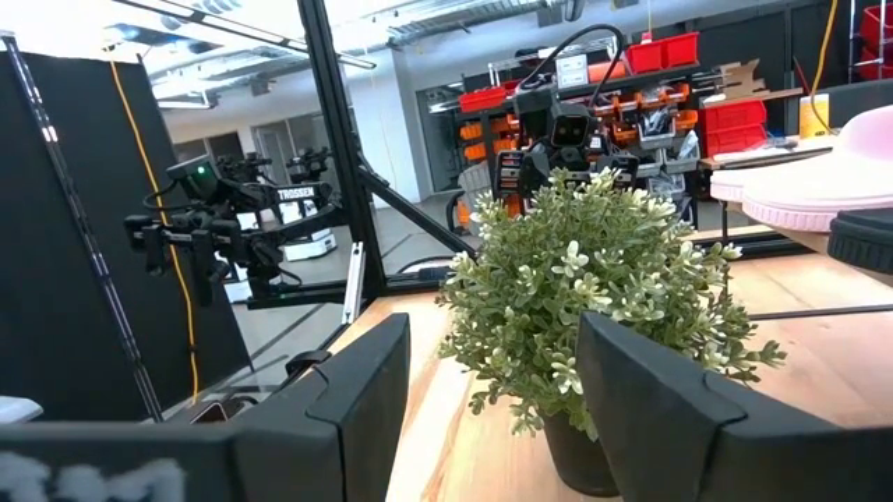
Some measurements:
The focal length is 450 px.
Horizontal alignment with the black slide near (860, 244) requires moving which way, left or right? right
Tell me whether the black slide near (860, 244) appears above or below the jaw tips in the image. above
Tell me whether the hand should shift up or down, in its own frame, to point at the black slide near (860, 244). down
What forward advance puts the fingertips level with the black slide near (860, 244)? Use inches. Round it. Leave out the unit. 5
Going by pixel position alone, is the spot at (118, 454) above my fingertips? no
